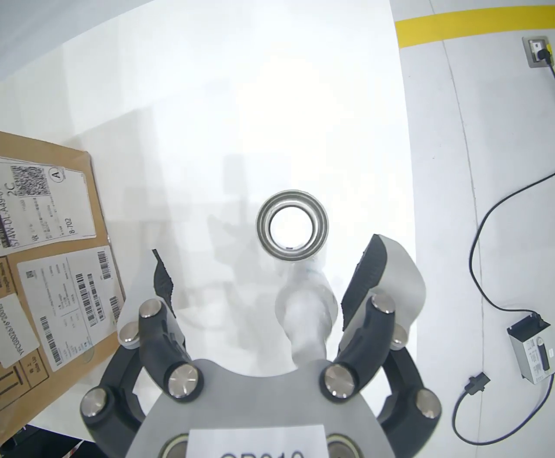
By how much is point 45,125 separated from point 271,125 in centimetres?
28.7

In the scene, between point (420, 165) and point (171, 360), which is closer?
point (171, 360)

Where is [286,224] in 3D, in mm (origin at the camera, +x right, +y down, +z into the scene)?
(15, -1, 208)

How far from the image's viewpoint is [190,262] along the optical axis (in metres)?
0.234

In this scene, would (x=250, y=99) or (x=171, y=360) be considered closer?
(x=171, y=360)

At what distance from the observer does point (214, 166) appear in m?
0.215

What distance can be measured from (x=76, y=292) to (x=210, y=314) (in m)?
0.134

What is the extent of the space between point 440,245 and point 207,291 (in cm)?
80.8

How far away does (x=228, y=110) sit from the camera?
0.205 meters

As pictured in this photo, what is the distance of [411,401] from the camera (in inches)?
2.41

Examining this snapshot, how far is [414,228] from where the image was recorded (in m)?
0.193

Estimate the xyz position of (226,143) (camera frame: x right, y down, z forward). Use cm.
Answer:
(-4.5, -8.4, 21.0)

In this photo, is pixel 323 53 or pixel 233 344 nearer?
pixel 323 53

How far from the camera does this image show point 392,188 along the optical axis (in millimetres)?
191

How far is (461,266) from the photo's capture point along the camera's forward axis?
0.698 metres

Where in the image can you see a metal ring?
(263,226)

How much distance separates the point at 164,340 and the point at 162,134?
21.8 centimetres

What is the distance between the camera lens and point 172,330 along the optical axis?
0.077 metres
